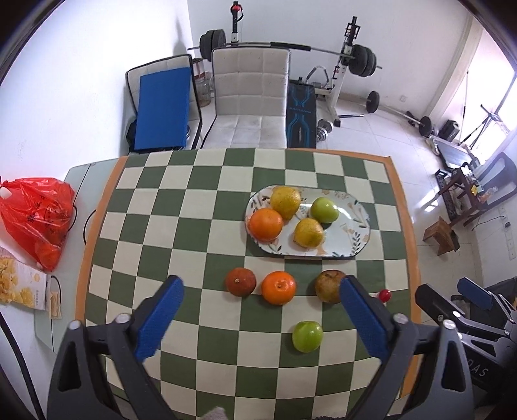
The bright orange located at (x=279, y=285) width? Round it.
6cm
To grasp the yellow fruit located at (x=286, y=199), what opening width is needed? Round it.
6cm
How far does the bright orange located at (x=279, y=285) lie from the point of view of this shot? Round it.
33cm
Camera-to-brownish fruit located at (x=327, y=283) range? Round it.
32cm
